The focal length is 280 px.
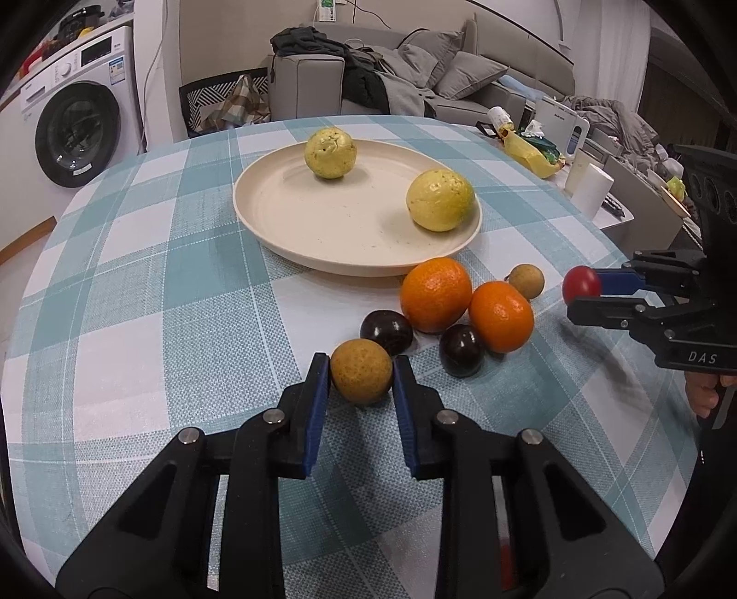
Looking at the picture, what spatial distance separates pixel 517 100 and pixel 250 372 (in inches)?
84.69

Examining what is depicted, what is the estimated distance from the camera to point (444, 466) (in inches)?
2.54

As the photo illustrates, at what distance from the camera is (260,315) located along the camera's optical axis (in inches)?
7.00

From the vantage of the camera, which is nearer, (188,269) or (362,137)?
(188,269)

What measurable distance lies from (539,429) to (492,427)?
0.037m

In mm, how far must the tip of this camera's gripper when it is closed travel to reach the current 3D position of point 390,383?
19

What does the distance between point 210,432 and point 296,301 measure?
0.103m

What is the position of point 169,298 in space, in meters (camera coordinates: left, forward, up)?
(0.143, 0.176, -0.007)

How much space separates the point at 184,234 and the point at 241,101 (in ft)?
5.542

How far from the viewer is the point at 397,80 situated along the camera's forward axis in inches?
45.34

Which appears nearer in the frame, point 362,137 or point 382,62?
point 362,137

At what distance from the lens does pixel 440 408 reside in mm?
85

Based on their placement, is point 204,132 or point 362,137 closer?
point 362,137

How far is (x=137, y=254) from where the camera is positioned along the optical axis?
201mm

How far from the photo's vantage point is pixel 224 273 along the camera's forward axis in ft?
0.651

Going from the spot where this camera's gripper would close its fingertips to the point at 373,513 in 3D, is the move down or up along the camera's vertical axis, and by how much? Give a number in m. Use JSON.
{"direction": "down", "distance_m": 0.075}

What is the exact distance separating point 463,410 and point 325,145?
0.256 meters

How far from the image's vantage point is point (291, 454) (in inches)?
2.62

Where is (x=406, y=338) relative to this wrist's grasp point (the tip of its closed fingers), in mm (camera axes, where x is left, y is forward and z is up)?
(-25, 26, 6)

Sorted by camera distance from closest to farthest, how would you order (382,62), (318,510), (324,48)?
1. (318,510)
2. (324,48)
3. (382,62)

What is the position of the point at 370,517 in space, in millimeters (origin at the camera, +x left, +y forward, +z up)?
(-4, 104, -111)

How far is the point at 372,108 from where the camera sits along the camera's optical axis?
1.203 metres

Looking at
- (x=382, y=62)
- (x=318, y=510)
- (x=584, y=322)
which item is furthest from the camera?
(x=382, y=62)

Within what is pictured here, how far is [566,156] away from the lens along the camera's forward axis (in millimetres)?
815

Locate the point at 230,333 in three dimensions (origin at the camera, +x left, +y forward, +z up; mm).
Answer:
(83, 166, -29)

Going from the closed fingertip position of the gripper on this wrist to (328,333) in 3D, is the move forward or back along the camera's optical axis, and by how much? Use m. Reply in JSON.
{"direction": "forward", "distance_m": 0.044}

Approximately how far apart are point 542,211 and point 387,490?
0.385 m
